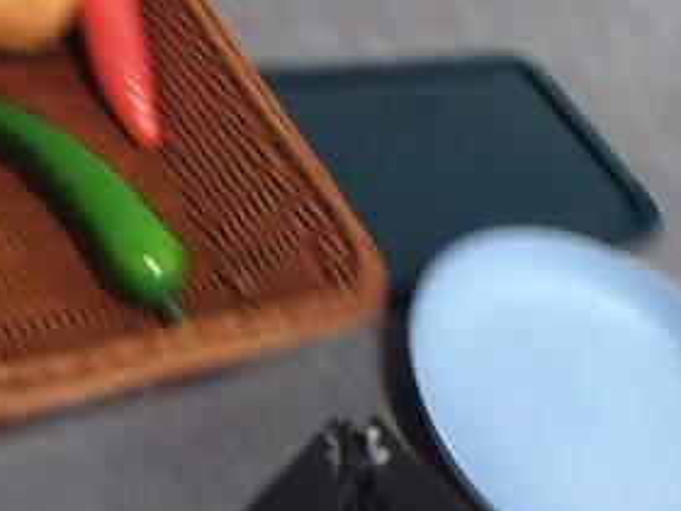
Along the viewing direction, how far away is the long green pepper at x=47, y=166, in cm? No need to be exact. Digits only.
45
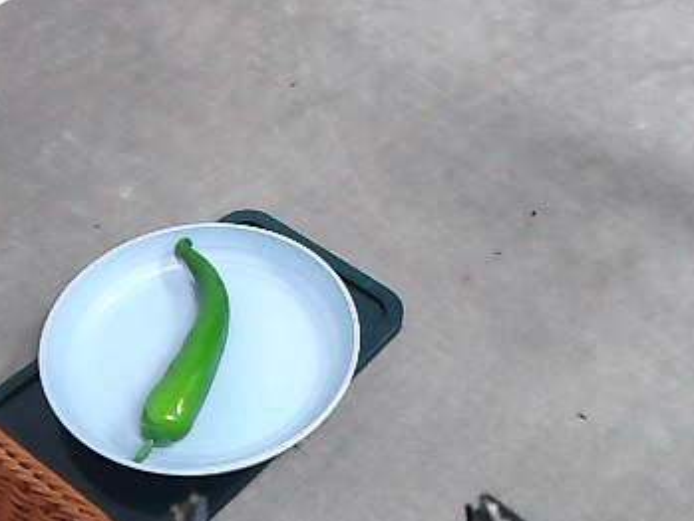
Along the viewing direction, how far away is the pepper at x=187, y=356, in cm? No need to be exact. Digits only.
57
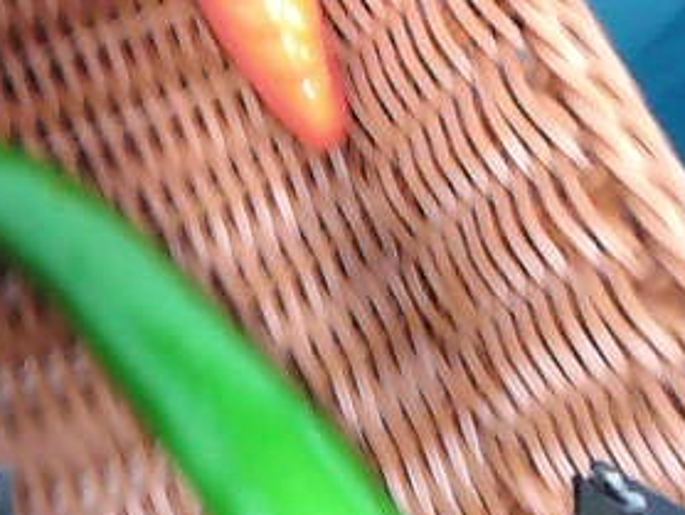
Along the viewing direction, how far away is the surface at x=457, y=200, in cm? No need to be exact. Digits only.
23
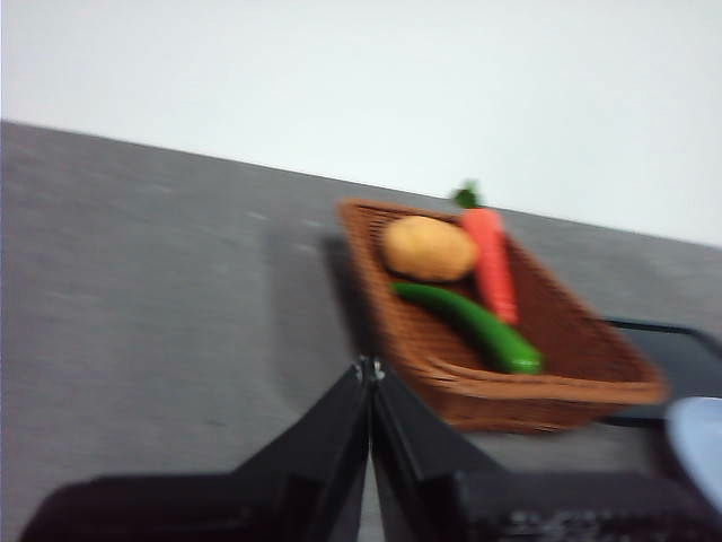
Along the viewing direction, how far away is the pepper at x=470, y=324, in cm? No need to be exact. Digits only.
41
